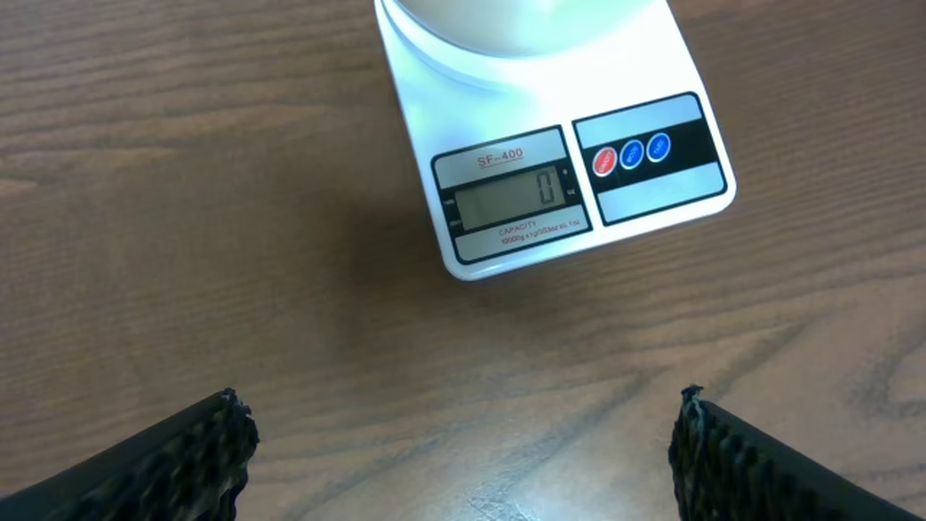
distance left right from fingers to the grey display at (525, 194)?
2.9 cm right
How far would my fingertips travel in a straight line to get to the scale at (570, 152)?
Approximately 16.9 cm
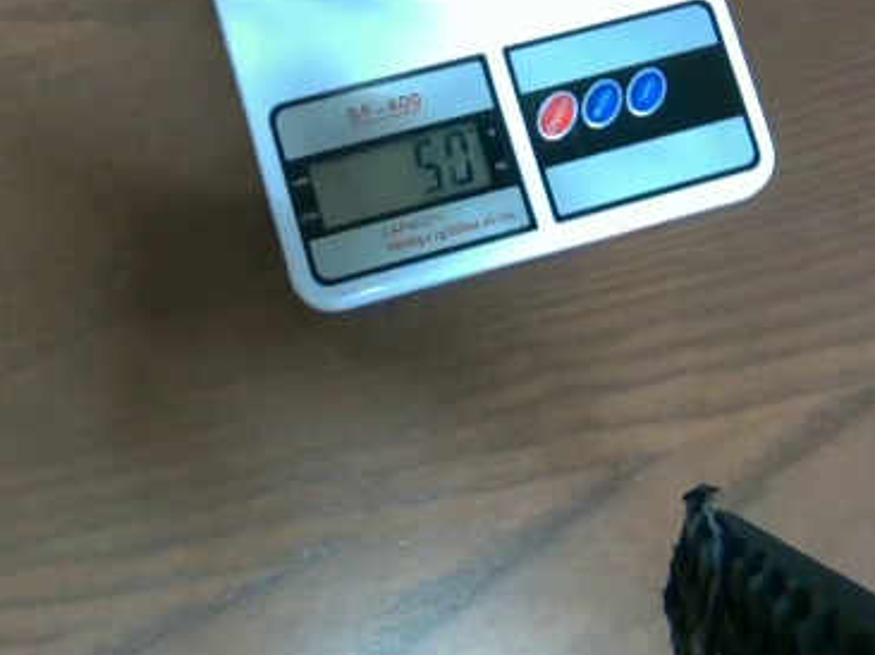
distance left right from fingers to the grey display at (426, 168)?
2.9 cm right
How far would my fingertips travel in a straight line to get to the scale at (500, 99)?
Approximately 16.9 cm
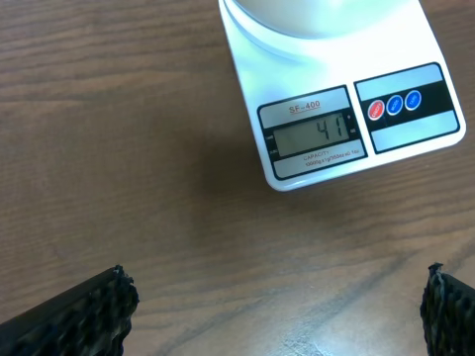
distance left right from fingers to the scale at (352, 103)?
5.2 cm right
